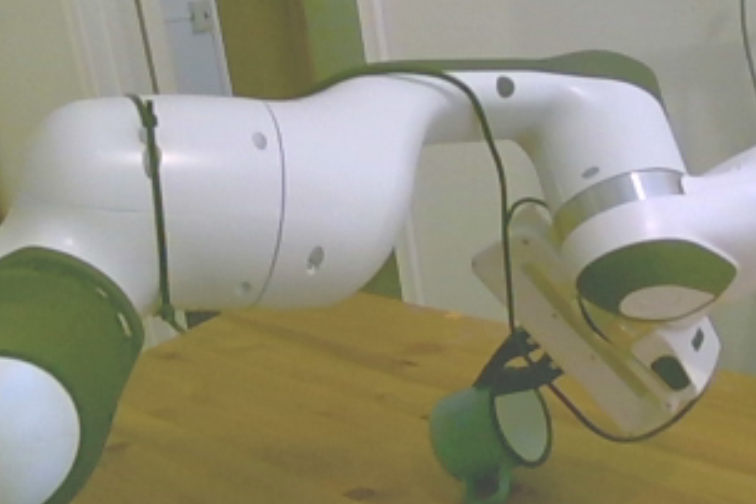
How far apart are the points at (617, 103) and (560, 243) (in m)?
0.096
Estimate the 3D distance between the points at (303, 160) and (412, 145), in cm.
7.8
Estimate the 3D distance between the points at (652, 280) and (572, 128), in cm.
10.8
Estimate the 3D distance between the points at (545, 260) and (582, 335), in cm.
6.8
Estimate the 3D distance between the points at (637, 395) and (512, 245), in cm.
15.0
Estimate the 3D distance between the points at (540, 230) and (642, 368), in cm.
12.6
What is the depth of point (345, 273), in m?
0.470
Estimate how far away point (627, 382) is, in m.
0.757
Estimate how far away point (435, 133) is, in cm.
59.9
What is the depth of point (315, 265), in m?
0.458
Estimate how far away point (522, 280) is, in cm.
76.6
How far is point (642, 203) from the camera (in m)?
0.588
